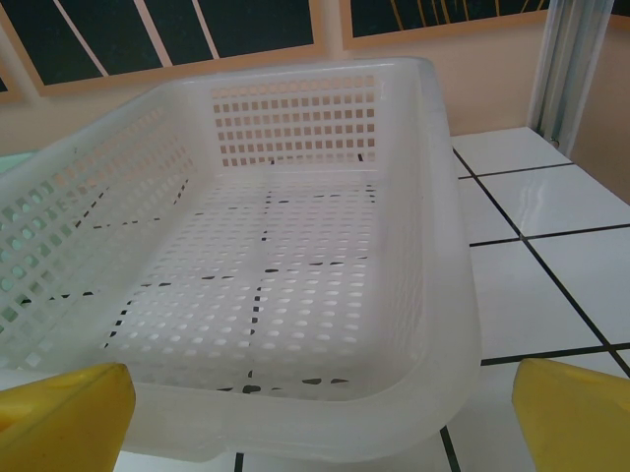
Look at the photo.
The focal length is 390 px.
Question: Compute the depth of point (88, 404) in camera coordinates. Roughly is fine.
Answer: About 8 centimetres from the camera.

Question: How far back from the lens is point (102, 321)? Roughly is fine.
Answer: It's about 27 centimetres away.

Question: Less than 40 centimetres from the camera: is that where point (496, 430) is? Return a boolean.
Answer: True

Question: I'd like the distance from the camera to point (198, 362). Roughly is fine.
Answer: Somewhere near 23 centimetres.

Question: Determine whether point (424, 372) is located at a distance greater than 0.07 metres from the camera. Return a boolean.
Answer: True

